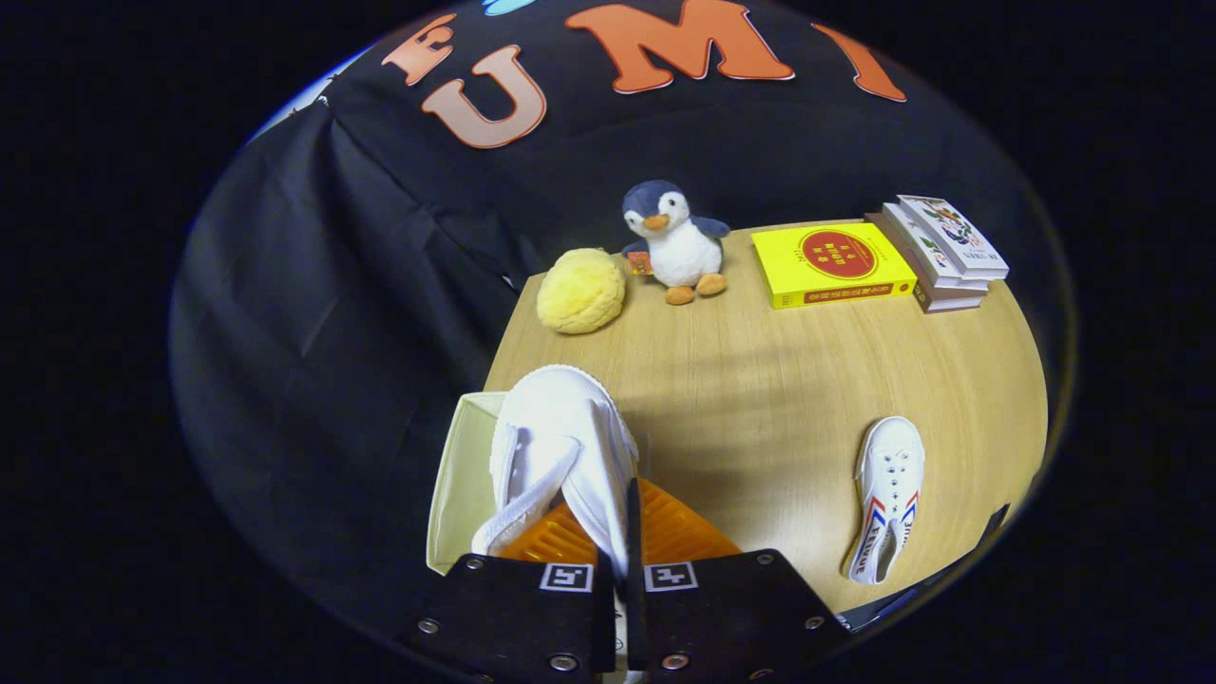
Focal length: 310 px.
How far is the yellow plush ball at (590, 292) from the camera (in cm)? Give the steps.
Real span ≈ 14.3 cm
Opposite edges: (542, 282), (624, 300)
Span in the image = √((624 − 542)² + (300 − 282)²) = 84 px
Distance = focal length × real span / span in the image = 310 × 14.3 / 84 = 52.8 cm
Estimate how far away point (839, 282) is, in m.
0.373
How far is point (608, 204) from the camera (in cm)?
69.5
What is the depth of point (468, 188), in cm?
71.4
